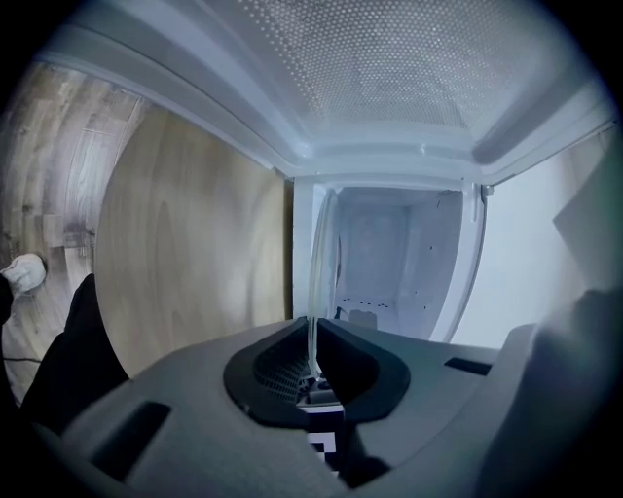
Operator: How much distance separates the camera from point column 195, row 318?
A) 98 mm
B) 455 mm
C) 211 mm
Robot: A
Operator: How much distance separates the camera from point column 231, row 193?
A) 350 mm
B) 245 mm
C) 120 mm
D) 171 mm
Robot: C
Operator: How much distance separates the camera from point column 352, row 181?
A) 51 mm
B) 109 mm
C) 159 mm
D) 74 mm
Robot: C
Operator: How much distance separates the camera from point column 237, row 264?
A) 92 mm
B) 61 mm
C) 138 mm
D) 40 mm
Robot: C
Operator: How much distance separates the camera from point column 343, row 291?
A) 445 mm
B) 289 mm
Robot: A
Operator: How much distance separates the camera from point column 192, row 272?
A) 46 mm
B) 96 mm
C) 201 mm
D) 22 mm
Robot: B
